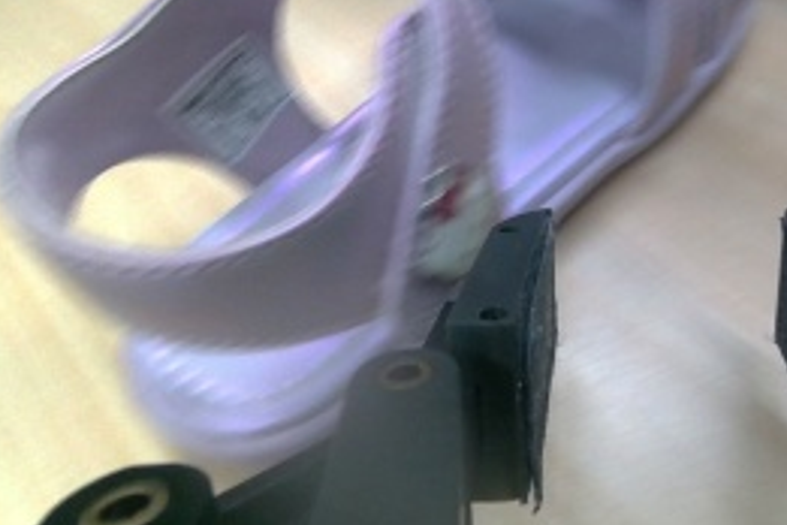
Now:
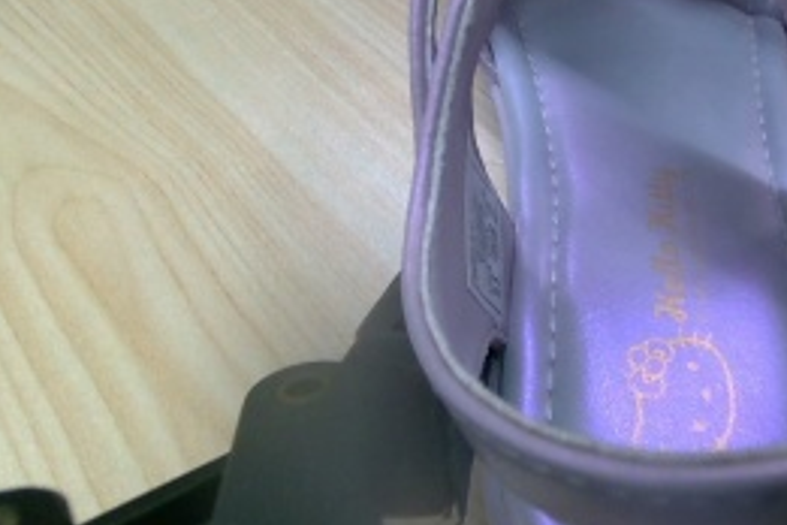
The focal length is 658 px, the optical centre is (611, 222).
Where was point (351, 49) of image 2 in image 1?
[298, 63]
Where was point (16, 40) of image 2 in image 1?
[7, 66]
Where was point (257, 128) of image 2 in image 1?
hidden
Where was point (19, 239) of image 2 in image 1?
[16, 229]
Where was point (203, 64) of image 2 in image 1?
hidden
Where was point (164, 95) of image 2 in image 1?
hidden
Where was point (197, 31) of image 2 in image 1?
hidden
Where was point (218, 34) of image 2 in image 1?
hidden
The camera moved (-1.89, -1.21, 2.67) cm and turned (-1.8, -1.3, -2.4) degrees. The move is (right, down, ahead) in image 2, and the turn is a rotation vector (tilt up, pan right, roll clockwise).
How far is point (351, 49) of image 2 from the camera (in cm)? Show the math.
Same point in image 1: (298, 63)
Lens distortion: small
Corrected for the turn = (298, 63) rotated by (1.8, 1.3, 2.4) degrees = (321, 30)
Disparity in x = 321 - 351 = -30 px
Pixels from centre = 321 - 611 = -290 px
Depth = (focal length * move right - pixels from centre * move ahead) / disparity = (658 * (-1.89) - (-290) * 2.67) / (-30) = (-1243.62 - (-774.3)) / (-30) = -469.32 / (-30) = 15.6 cm
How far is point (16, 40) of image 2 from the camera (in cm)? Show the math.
Same point in image 1: (7, 66)
Lens distortion: small
Corrected for the turn = (7, 66) rotated by (1.8, 1.3, 2.4) degrees = (36, 23)
Disparity in x = 36 - 16 = 20 px
Pixels from centre = 36 - 611 = -575 px
Depth = (focal length * move right - pixels from centre * move ahead) / disparity = (658 * (-1.89) - (-575) * 2.67) / 20 = (-1243.62 - (-1535.25)) / 20 = 291.63 / 20 = 14.6 cm
